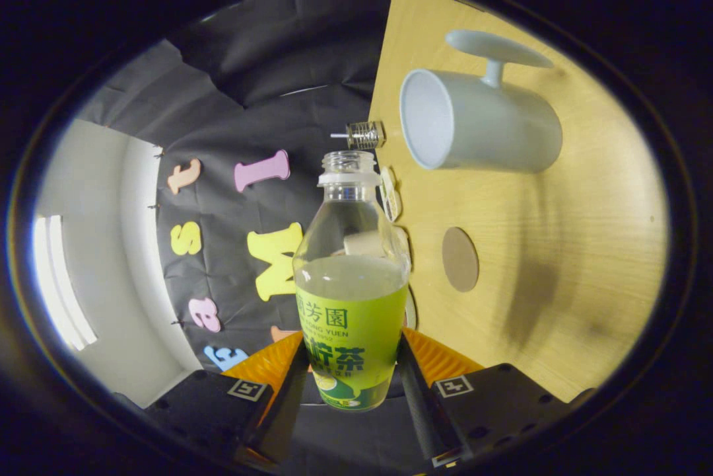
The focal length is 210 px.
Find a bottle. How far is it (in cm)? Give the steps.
Pixel: (352, 256)
Edges: (293, 274), (406, 287)
Apparent span = sqrt((406 - 293)^2 + (287 - 274)^2) = 114 px
Physical span: about 5.1 cm
Distance from the camera = focal length * physical span / apparent span = 210 * 5.1 / 114 = 9.4 cm
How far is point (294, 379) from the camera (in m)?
0.08
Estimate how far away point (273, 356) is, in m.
0.09
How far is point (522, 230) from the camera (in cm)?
13.0
